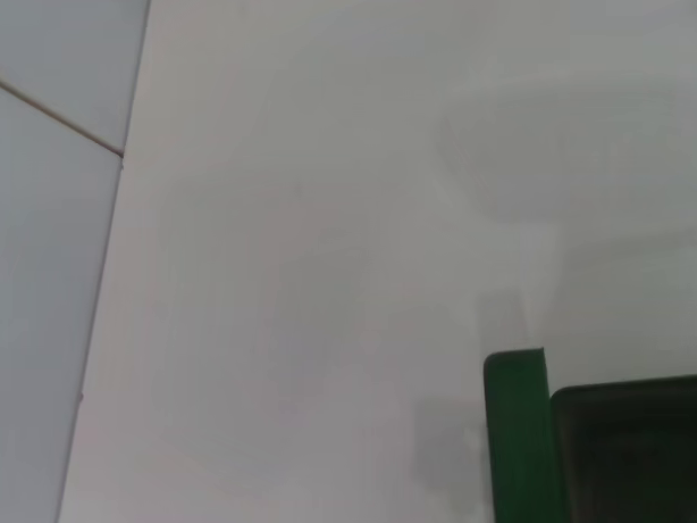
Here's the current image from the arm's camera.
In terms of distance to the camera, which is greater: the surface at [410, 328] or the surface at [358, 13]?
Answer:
the surface at [358, 13]
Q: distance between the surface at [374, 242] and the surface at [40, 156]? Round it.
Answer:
about 18 centimetres
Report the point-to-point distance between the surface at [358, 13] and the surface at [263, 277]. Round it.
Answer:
about 14 centimetres
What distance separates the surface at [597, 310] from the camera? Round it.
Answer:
about 26 centimetres
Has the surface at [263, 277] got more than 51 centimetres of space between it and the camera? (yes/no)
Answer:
no
